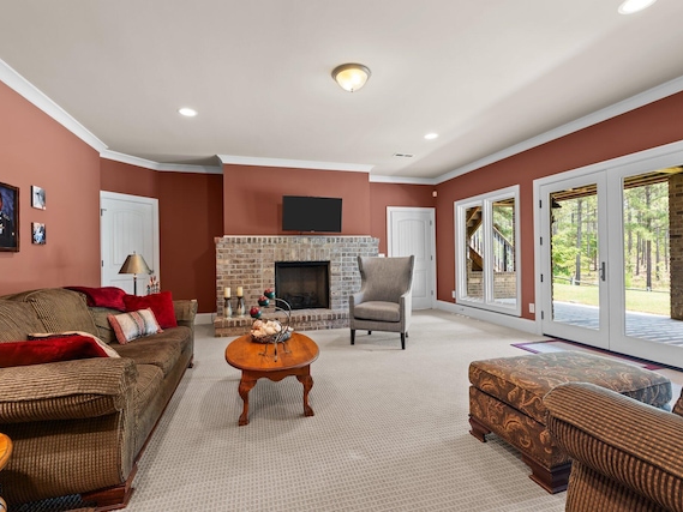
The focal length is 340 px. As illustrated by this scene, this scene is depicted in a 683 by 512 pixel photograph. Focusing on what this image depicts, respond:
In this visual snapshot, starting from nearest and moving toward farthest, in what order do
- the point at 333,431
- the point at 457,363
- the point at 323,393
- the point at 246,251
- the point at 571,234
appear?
1. the point at 333,431
2. the point at 323,393
3. the point at 457,363
4. the point at 571,234
5. the point at 246,251

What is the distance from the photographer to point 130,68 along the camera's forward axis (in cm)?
270

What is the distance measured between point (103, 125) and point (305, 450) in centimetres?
404

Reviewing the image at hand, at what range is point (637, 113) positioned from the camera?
3332mm

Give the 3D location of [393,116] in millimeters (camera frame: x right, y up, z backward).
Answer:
(573, 1543, -3785)

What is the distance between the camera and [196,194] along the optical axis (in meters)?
5.68

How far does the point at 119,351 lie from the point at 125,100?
2355 millimetres

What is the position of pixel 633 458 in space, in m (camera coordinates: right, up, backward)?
(0.73, -0.51, -0.85)

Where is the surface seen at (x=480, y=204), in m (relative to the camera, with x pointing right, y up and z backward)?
(2.35, 0.87, -5.74)

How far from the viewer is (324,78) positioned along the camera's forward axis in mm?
2900

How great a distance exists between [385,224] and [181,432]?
5.20 m

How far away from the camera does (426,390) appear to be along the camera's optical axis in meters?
2.78

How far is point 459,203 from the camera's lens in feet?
20.4

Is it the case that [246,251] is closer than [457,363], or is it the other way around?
[457,363]

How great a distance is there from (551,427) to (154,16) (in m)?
2.91

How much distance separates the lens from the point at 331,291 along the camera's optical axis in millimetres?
5501

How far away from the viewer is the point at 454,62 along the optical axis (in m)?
2.68

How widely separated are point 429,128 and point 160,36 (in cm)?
294

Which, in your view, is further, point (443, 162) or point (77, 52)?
point (443, 162)

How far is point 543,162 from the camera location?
4422 mm

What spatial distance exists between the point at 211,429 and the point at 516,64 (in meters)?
3.48

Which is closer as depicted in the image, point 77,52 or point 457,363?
point 77,52

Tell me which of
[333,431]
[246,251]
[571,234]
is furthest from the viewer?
[246,251]
